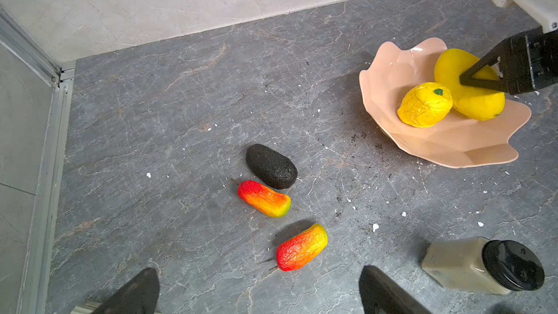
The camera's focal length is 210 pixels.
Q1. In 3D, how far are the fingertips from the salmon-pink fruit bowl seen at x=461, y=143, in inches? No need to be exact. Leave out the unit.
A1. 18

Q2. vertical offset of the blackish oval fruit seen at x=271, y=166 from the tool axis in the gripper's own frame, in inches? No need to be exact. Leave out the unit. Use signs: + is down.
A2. 2

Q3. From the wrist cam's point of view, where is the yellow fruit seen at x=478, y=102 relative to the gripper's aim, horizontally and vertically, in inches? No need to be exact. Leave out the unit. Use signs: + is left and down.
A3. -13, -1

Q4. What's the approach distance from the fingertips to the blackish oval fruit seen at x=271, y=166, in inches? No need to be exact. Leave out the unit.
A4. 9

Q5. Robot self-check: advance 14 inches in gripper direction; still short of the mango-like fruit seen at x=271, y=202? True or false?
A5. false

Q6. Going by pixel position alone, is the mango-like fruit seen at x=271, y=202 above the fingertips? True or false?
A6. true

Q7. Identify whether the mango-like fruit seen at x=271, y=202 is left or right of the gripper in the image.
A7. right

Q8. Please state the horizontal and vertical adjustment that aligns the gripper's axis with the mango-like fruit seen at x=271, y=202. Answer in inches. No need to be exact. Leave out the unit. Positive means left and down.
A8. -1, 4

